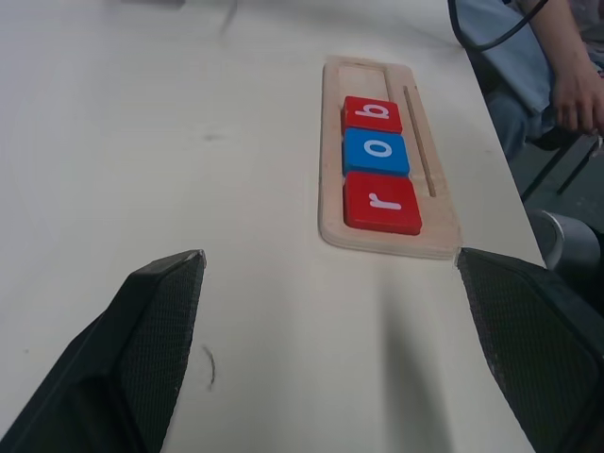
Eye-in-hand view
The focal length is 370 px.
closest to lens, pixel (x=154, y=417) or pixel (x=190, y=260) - pixel (x=154, y=417)
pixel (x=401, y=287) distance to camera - 16.4 centimeters
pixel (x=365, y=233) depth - 17.6 centimeters
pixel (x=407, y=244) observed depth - 17.7 centimeters
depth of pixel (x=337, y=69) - 28.2 centimeters
